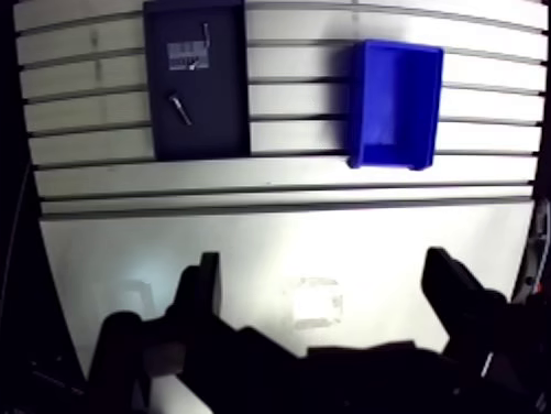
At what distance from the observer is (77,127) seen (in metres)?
0.54

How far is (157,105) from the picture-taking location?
1.730 feet

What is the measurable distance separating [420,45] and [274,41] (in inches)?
7.37

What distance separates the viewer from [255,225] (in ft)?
1.95

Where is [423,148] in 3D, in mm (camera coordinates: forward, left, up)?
(521, -193, 76)

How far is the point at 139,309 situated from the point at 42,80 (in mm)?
379

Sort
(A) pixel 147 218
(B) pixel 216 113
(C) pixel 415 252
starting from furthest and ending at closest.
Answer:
1. (C) pixel 415 252
2. (A) pixel 147 218
3. (B) pixel 216 113

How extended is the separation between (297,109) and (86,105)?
0.945ft

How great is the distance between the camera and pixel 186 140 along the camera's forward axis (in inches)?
21.62

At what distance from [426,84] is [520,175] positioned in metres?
0.26

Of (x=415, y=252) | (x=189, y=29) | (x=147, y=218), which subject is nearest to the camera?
(x=189, y=29)

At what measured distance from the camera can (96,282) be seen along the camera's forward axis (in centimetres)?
60.6

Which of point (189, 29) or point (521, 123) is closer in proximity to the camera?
point (189, 29)

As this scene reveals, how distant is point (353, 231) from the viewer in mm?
608

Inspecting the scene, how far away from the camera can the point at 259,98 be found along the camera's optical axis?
0.54m

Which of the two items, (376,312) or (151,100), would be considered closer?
(151,100)

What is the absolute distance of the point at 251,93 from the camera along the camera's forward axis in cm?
53.8

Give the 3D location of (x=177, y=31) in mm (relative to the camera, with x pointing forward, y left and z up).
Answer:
(495, 122, 224)

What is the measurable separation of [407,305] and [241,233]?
0.997ft

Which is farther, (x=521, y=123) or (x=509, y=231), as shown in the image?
(x=509, y=231)

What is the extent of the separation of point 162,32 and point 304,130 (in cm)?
22.8

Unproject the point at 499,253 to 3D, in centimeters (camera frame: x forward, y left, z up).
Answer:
(64.5, -38.4, -7.8)

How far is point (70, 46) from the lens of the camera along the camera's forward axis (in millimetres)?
493
